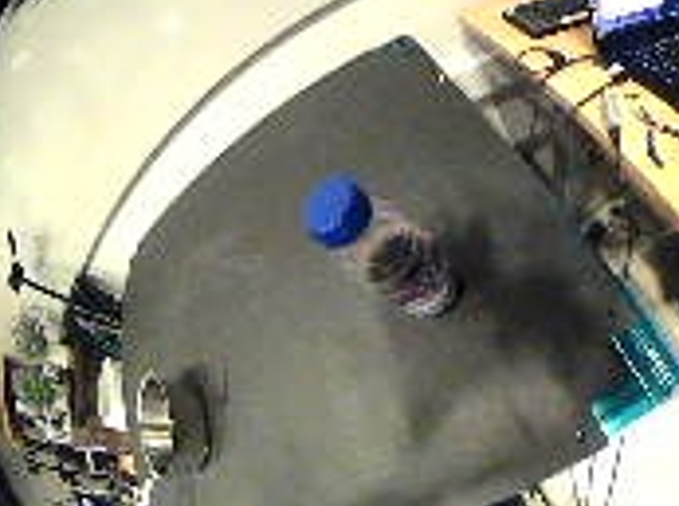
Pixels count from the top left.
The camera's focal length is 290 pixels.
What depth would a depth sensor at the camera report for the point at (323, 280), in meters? 0.443
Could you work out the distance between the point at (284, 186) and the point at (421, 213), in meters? 0.317
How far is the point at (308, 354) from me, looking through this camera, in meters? 0.412
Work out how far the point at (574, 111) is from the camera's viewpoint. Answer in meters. 0.325
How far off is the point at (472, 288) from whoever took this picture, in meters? 0.305
